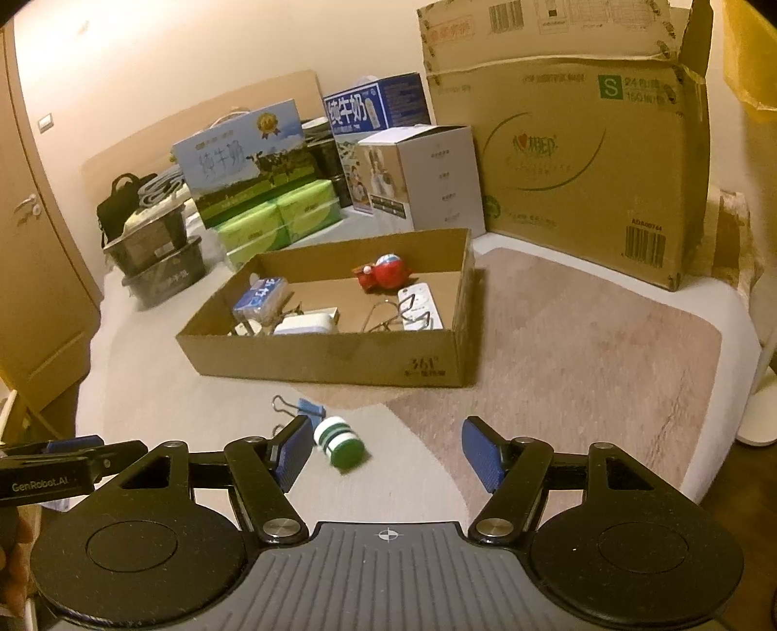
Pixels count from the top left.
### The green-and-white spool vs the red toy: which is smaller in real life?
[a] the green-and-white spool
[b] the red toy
a

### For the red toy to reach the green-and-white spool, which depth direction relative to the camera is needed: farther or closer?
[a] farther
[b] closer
b

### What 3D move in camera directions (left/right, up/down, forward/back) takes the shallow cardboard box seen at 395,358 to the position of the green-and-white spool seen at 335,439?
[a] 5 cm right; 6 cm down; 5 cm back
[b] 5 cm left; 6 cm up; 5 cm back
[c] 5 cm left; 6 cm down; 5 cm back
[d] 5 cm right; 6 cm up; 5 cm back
c

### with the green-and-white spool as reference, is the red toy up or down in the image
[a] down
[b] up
b

